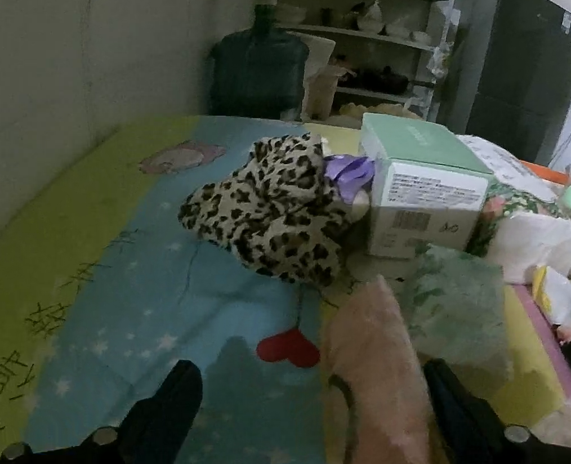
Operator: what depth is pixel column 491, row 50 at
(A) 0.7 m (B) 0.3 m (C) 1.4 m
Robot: (C) 1.4 m
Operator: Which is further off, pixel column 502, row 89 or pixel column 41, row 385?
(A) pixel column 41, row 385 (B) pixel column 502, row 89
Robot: (B) pixel column 502, row 89
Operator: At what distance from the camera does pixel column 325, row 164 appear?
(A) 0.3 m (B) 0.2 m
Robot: (B) 0.2 m
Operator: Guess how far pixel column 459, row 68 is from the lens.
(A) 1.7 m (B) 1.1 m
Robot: (A) 1.7 m
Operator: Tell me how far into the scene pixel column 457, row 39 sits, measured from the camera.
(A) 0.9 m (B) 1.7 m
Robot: (B) 1.7 m
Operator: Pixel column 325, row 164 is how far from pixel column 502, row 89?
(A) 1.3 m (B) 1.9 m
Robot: (B) 1.9 m
